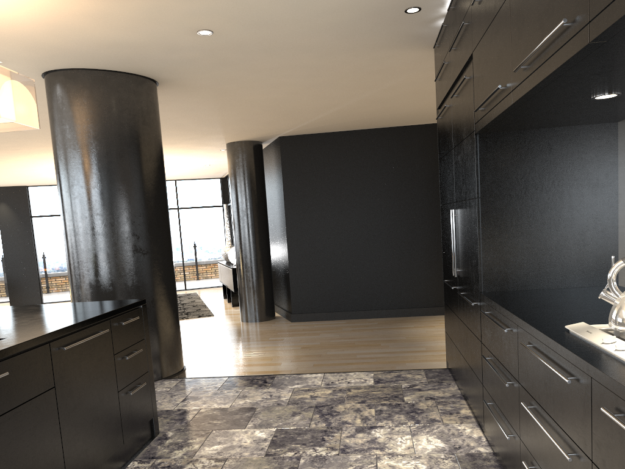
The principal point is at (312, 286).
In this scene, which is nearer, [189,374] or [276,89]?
[276,89]

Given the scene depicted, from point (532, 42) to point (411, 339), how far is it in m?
4.93

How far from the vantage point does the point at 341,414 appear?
3472 millimetres

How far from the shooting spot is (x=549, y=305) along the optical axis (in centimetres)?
234

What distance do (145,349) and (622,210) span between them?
2701mm

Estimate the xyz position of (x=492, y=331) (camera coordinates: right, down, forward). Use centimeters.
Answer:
(87, 22, 260)

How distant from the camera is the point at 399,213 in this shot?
306 inches

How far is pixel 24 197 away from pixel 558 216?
12.4 m

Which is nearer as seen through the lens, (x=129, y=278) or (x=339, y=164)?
(x=129, y=278)

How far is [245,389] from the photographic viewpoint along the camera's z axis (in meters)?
4.13

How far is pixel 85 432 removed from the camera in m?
2.51

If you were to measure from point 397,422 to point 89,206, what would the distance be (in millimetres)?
2844

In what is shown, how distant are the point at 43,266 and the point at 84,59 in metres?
9.94

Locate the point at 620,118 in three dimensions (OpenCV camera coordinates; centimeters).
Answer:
(147, -80, 257)

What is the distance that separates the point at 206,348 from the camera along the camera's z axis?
6707 millimetres

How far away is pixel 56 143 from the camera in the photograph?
419 centimetres

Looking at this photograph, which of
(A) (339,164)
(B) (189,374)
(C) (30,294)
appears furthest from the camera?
(C) (30,294)

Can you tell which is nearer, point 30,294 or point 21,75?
point 21,75

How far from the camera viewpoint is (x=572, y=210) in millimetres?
2742

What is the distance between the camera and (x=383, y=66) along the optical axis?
181 inches

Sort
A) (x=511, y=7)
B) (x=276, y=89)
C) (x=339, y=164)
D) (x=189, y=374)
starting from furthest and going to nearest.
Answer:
(x=339, y=164) > (x=189, y=374) > (x=276, y=89) > (x=511, y=7)

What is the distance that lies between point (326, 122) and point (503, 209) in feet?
15.1

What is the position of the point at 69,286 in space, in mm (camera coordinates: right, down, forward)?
(-1961, 0, 4356)
